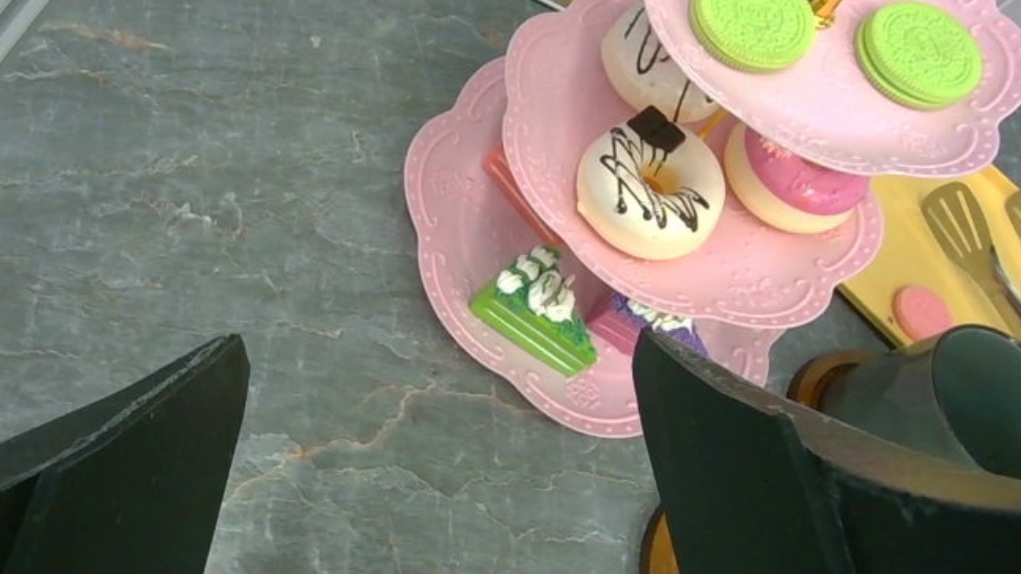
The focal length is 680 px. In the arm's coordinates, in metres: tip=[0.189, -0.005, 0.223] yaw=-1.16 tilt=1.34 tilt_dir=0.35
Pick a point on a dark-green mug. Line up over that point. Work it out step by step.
Dark-green mug: at (958, 395)
Where the gripper would land: (333, 487)
Error right in the picture: about 0.343 m
Error up in the picture: about 0.053 m
Picture right, in the arm's axes = (cos(yaw), sin(yaw)) = (cos(-1.16), sin(-1.16)) = (0.399, -0.917)
Picture up, in the arm's axes = (-sin(yaw), cos(yaw)) = (0.917, 0.399)
Move = error right * picture right + error up * picture up = 0.343 * (0.399, -0.917) + 0.053 * (0.917, 0.399) = (0.185, -0.293) m
Target = tip + move = (0.189, -0.005) + (0.185, -0.293) = (0.374, -0.298) m
Distance to move = sqrt(0.185^2 + (-0.293)^2) = 0.347 m
Lined up before the move (within 0.02 m)? 0.347 >= 0.02, so no
